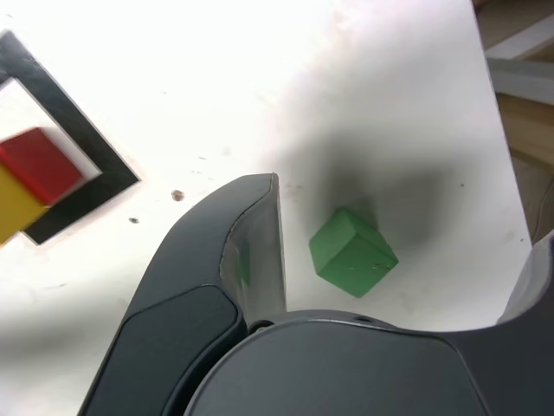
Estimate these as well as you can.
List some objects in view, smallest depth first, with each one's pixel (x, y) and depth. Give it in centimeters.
red cube: [30, 155], 19.3 cm
green cube: [346, 251], 21.7 cm

